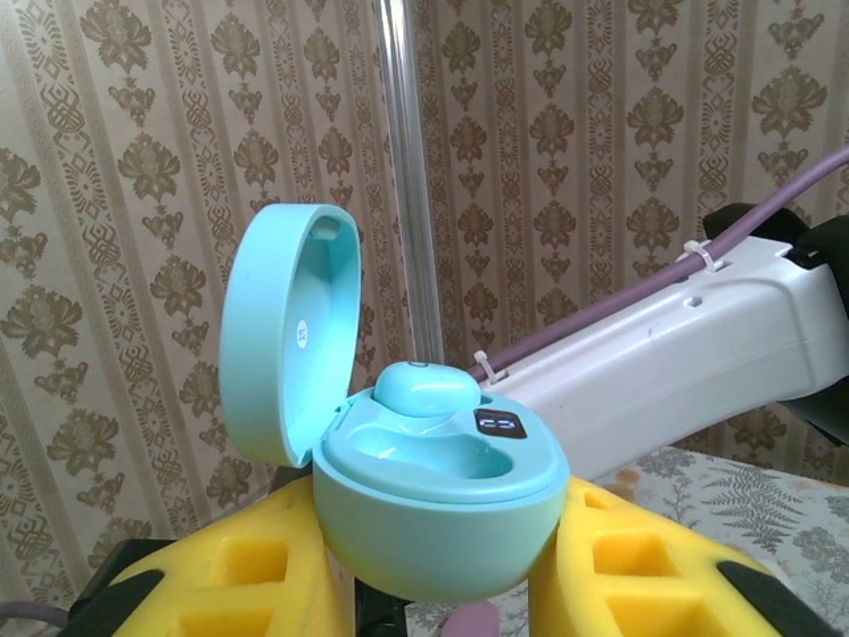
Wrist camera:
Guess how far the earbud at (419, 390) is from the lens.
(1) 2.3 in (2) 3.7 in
(2) 3.7 in
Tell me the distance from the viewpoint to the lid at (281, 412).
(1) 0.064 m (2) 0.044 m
(1) 0.064 m
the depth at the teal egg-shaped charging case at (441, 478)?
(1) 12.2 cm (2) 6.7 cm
(2) 6.7 cm
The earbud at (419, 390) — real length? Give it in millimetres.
20 mm
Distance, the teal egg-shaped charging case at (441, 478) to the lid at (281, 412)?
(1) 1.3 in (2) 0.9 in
(2) 0.9 in
